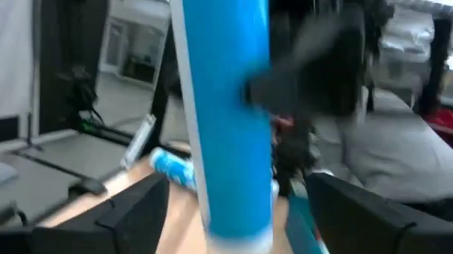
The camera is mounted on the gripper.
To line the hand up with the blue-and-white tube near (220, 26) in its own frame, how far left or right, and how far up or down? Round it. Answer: Left: 1 centimeter, up: 6 centimeters.
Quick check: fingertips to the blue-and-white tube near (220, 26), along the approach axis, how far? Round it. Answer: Approximately 2 centimeters.
